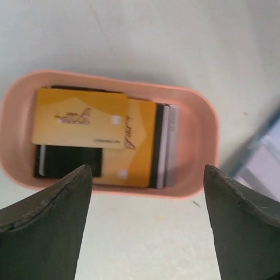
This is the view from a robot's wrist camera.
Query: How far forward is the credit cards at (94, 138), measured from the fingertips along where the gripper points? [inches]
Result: Roughly 2.9 in
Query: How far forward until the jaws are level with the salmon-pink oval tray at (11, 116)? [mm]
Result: Roughly 79 mm
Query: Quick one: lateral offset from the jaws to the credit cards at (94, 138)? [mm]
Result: 52 mm left
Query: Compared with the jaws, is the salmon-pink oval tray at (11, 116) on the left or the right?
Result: Left
